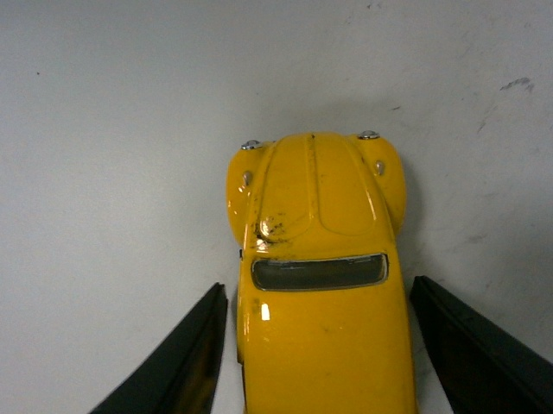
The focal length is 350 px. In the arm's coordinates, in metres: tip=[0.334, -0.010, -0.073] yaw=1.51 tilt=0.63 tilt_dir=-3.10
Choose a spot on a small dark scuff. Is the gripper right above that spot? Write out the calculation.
Small dark scuff: pixel (272, 228)
Where the gripper would land: (303, 288)
Error right in the image ≈ -0.008 m
Error up in the image ≈ 0.016 m
Image right, in the arm's axes = (cos(yaw), sin(yaw)) = (cos(1.51), sin(1.51)) = (0.061, 0.998)
Image up, in the arm's axes = (-sin(yaw), cos(yaw)) = (-0.998, 0.061)
Move = error right × image right + error up × image up = -0.008 × (0.061, 0.998) + 0.016 × (-0.998, 0.061) = (-0.016, -0.007) m
Target = tip + move = (0.334, -0.010) + (-0.016, -0.007) = (0.318, -0.017) m
Length of the move = √((-0.016)² + (-0.007)²) = 0.017 m
Lined up (within 0.02 m)? 0.017 < 0.02, so yes
